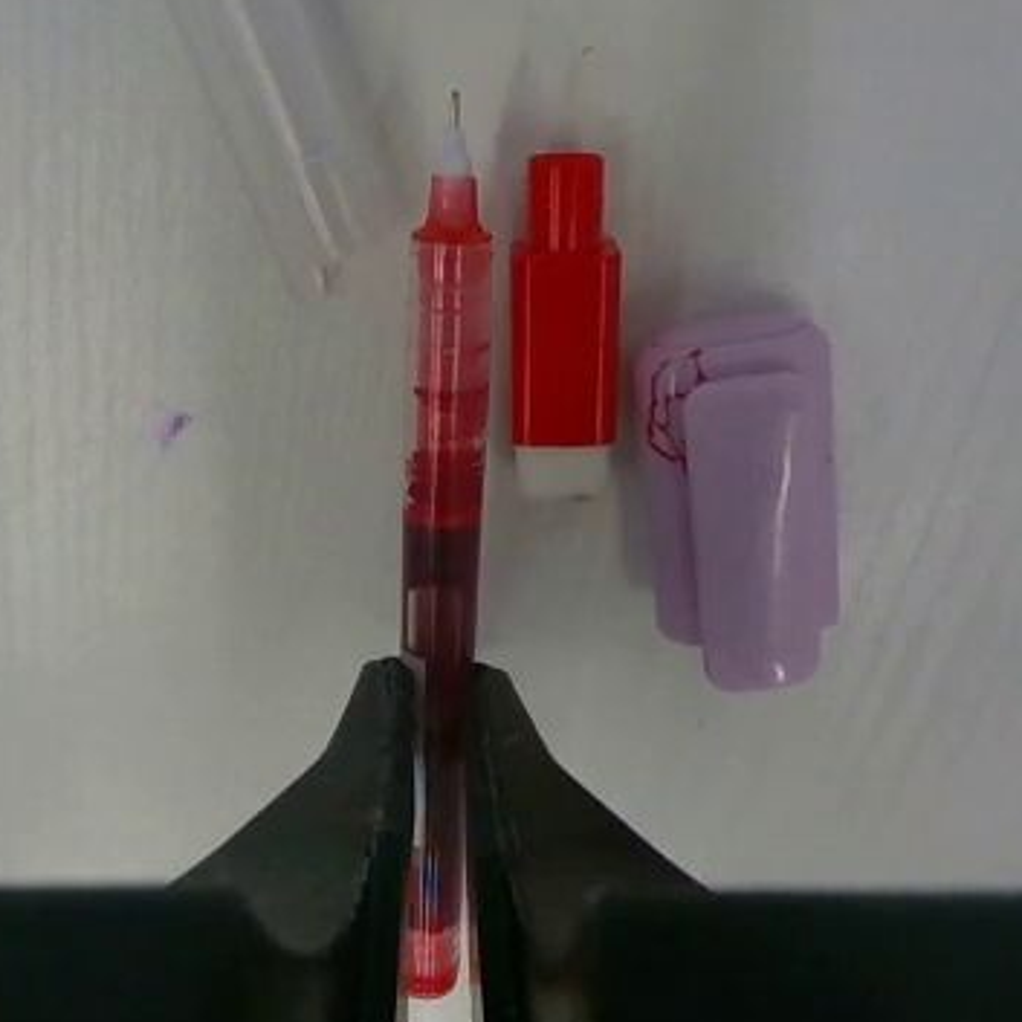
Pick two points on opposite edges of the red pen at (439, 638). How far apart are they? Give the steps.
Physical size ≈ 12.0 cm
Endpoints: (427, 997), (459, 97)
Apparent size = √((459 − 427)² + (997 − 97)²) = 901 px
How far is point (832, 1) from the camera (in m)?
0.127
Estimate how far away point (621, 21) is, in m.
0.129
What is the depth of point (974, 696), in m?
0.160
